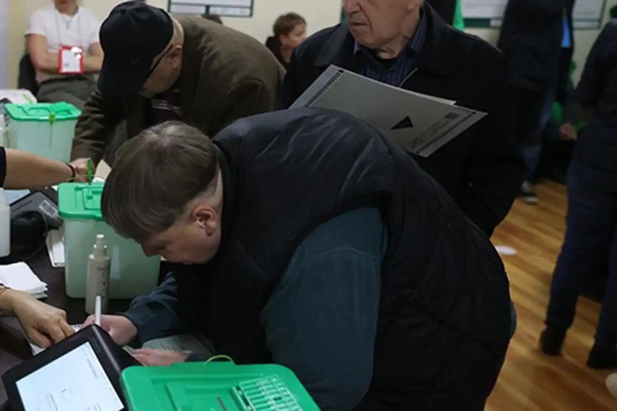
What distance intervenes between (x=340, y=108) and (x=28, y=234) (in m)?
0.72

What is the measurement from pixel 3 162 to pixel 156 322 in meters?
0.54

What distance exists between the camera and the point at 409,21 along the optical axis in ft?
4.91

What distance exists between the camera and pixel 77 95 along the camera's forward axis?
398 cm

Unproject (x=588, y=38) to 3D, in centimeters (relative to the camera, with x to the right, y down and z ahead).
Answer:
(217, -129, 574)

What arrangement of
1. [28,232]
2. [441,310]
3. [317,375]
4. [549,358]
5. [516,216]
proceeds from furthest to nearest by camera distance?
[516,216]
[549,358]
[28,232]
[441,310]
[317,375]

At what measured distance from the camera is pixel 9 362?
1151 mm

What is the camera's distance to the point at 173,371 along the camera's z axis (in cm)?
79

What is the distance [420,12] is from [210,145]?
2.46 feet

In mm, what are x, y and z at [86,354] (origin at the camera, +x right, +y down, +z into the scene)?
(-304, 204, 1016)

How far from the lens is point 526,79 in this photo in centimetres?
449

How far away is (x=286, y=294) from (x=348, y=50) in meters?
0.80

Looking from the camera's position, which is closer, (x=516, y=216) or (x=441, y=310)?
(x=441, y=310)

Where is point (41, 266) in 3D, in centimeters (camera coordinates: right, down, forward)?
(-54, 12, 150)

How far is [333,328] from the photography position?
35.4 inches

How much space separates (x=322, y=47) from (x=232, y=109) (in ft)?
0.96

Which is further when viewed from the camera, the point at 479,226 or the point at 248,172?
the point at 479,226

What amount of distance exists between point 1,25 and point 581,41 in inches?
163

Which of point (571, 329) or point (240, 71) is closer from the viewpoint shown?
point (240, 71)

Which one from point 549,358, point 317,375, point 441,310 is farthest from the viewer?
point 549,358

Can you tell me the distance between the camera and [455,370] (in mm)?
1181

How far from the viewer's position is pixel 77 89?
4.03 m

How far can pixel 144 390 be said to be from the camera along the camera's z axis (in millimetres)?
747
